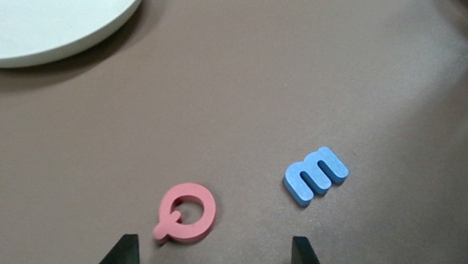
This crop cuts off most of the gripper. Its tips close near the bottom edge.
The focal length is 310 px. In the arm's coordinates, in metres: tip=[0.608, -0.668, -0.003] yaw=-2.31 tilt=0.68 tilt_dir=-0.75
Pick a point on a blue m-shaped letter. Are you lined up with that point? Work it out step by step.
Blue m-shaped letter: at (316, 174)
Where the gripper would land, going straight down: (215, 255)
Error right in the image ≈ 0.059 m
Error up in the image ≈ 0.043 m
Image right, in the arm's axes = (cos(yaw), sin(yaw)) = (cos(-2.31), sin(-2.31)) = (-0.674, -0.739)
Image up, in the arm's axes = (-sin(yaw), cos(yaw)) = (0.739, -0.674)
Move = error right × image right + error up × image up = 0.059 × (-0.674, -0.739) + 0.043 × (0.739, -0.674) = (-0.008, -0.073) m
Target = tip + move = (0.608, -0.668) + (-0.008, -0.073) = (0.600, -0.741) m
Length of the move = √((-0.008)² + (-0.073)²) = 0.073 m
Lined up (within 0.02 m)? 0.073 ≥ 0.02, so no
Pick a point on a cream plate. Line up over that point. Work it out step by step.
Cream plate: at (27, 2)
Where the gripper would land, going straight down: (215, 255)
Error right in the image ≈ -0.182 m
Error up in the image ≈ 0.228 m
Image right, in the arm's axes = (cos(yaw), sin(yaw)) = (cos(-2.31), sin(-2.31)) = (-0.674, -0.739)
Image up, in the arm's axes = (-sin(yaw), cos(yaw)) = (0.739, -0.674)
Move = error right × image right + error up × image up = -0.182 × (-0.674, -0.739) + 0.228 × (0.739, -0.674) = (0.291, -0.019) m
Target = tip + move = (0.608, -0.668) + (0.291, -0.019) = (0.899, -0.687) m
Length of the move = √(0.291² + (-0.019)²) = 0.292 m
Lined up before the move (within 0.02 m)? 0.292 ≥ 0.02, so no
